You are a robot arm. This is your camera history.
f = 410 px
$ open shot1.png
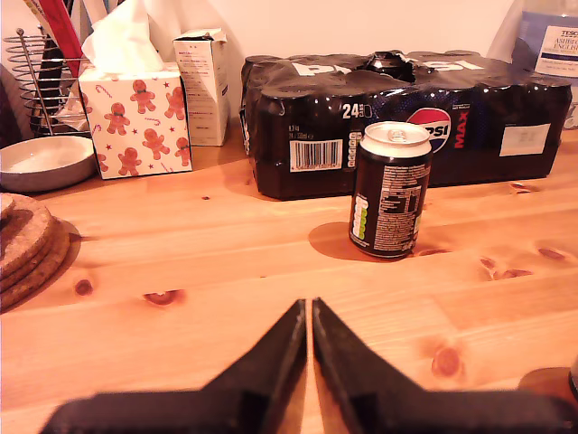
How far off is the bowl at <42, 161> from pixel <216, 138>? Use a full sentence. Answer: The segment joining pixel <216, 138> and the bowl at <42, 161> has a length of 0.235 m.
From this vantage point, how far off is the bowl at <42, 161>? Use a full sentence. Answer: The estimated depth of the bowl at <42, 161> from the camera is 0.537 m.
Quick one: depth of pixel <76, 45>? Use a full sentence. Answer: From the viewpoint of this photo, pixel <76, 45> is 0.523 m away.
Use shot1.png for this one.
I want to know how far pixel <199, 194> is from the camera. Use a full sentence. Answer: Pixel <199, 194> sits 0.498 m from the camera.
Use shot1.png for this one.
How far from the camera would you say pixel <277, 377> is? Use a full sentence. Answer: Pixel <277, 377> sits 0.084 m from the camera.
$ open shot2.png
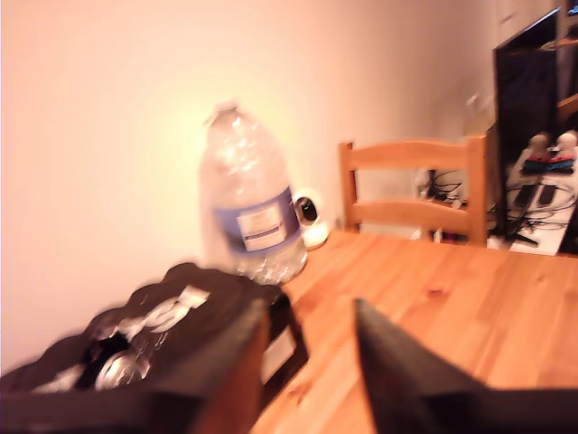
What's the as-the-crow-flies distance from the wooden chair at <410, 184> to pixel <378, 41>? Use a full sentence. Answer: distance from the wooden chair at <410, 184> to pixel <378, 41> is roughly 0.504 m
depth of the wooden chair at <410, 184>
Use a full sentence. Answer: From the look of it, the wooden chair at <410, 184> is 1.435 m from the camera.
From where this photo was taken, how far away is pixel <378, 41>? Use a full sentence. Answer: Along the camera's viewing axis, pixel <378, 41> is 1.144 m out.
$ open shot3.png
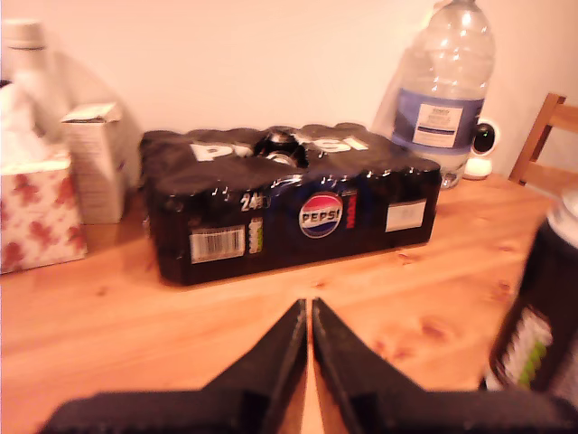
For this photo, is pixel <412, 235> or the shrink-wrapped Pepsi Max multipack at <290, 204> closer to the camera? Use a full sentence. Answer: In this photo, of pixel <412, 235> and the shrink-wrapped Pepsi Max multipack at <290, 204>, the one closer to the camera is the shrink-wrapped Pepsi Max multipack at <290, 204>.
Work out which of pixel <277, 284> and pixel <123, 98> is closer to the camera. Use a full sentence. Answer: Checking pixel <277, 284> against pixel <123, 98>, the one with less depth is pixel <277, 284>.
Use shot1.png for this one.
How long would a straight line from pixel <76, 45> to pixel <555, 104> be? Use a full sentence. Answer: The distance of pixel <76, 45> from pixel <555, 104> is about 0.598 m.
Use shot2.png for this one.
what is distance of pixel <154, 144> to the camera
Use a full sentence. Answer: The distance between the camera and pixel <154, 144> comes out to 0.684 m.
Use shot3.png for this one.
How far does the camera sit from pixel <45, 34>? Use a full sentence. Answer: Pixel <45, 34> is at a depth of 0.556 m.
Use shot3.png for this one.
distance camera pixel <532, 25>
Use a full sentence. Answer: The range from the camera to pixel <532, 25> is 0.863 m.
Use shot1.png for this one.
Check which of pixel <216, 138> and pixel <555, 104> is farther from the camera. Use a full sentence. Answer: Depth comparison of pixel <216, 138> and pixel <555, 104>: the farther is pixel <216, 138>.
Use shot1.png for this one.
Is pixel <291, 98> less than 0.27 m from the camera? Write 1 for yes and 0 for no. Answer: 0
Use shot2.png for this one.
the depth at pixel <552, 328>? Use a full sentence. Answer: The camera depth at pixel <552, 328> is 0.530 m.
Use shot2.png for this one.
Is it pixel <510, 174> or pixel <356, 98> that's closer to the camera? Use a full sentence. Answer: In the comparison between pixel <510, 174> and pixel <356, 98>, the closer to the camera is pixel <356, 98>.
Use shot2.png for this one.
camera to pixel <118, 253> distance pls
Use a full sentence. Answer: The distance from the camera to pixel <118, 253> is 0.661 m.
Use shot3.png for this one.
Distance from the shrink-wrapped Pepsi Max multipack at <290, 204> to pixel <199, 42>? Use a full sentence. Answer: Measured point to point, pixel <199, 42> and the shrink-wrapped Pepsi Max multipack at <290, 204> are 0.328 m apart.
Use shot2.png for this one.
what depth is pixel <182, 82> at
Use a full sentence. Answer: Seen from the camera, pixel <182, 82> lies at a depth of 0.710 m.
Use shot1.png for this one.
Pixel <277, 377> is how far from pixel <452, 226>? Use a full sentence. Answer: Going straight from pixel <452, 226> to pixel <277, 377> covers 0.396 m.
